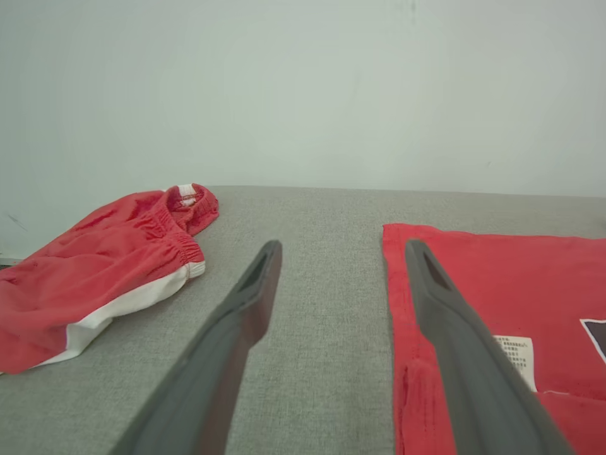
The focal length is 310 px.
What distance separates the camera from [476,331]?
0.064 m

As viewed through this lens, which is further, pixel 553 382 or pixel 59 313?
pixel 59 313

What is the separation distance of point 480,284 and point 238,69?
52.0 cm

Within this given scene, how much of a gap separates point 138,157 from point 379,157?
483 mm

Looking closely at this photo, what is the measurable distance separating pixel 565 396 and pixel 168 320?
277 mm

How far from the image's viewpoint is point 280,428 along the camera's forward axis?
174 millimetres

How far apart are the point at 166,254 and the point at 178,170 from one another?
45.0cm

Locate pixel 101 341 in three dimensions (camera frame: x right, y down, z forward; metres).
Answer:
(-0.149, 0.085, 0.236)

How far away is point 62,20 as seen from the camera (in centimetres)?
55.5

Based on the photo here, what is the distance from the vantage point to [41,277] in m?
0.296

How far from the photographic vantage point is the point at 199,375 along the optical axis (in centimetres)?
6.5

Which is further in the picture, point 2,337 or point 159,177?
point 159,177

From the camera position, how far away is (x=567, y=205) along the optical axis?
0.379 meters

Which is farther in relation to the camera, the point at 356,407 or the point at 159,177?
the point at 159,177

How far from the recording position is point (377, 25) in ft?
1.617

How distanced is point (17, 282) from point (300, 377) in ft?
0.998

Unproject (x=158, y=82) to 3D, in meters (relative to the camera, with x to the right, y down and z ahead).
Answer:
(-0.258, -0.260, 0.583)

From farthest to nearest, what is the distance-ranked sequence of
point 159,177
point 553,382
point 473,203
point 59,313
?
point 159,177, point 473,203, point 59,313, point 553,382

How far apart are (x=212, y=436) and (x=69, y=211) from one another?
0.853 metres

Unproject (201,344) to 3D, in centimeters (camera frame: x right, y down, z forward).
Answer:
(-2.3, 2.7, 7.2)

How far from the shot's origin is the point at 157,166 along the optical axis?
66.1cm

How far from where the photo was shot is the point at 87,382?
0.210m

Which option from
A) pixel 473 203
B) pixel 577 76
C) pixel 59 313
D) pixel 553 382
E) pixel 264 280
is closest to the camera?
pixel 264 280
